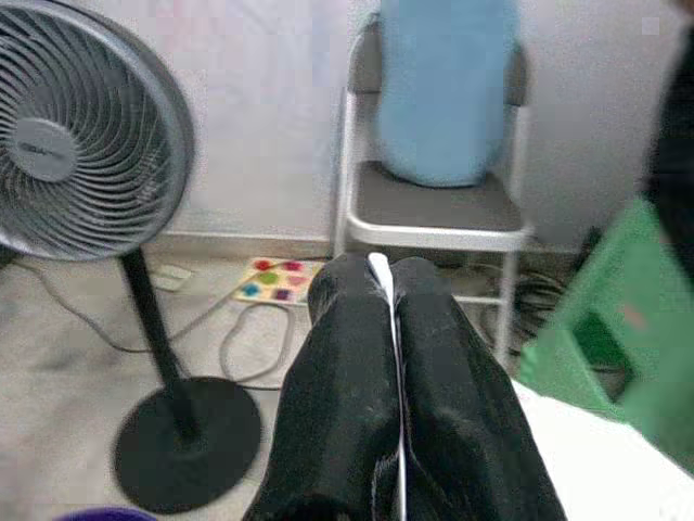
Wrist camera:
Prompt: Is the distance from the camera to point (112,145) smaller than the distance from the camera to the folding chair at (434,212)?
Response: Yep.

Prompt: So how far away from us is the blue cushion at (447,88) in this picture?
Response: 90.0 centimetres.

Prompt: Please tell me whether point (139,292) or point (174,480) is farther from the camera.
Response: Point (174,480).

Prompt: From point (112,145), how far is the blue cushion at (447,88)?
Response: 68.6 centimetres.

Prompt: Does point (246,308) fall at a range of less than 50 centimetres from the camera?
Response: Nope.

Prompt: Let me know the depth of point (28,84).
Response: 40.0 centimetres.

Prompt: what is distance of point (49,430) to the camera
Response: 87.9 centimetres.

